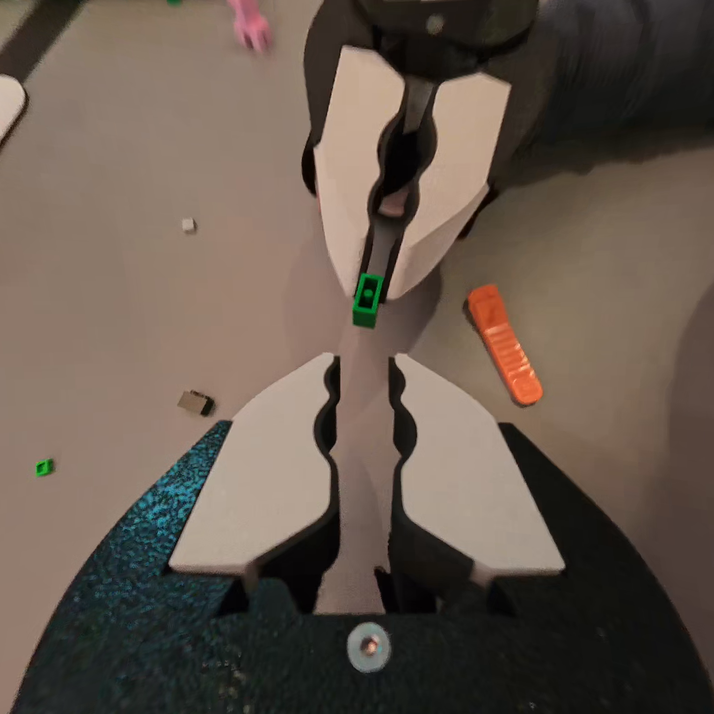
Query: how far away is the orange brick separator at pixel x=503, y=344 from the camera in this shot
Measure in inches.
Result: About 9 in.
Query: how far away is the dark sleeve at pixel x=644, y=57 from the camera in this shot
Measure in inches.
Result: About 8 in.
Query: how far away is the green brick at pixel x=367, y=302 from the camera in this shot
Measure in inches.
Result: About 5 in.
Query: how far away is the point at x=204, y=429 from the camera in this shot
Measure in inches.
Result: About 9 in.
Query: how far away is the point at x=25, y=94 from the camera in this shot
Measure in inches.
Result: About 13 in.
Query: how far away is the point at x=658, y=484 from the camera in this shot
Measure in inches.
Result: About 7 in.
